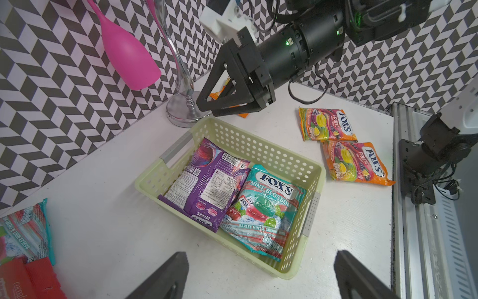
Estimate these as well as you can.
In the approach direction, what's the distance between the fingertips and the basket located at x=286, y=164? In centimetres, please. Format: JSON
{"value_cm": 26.6}
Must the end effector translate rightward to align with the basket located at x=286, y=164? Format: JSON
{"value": true}
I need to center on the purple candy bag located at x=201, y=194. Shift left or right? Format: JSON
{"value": "left"}
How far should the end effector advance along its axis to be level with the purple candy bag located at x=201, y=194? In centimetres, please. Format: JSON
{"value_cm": 20.0}
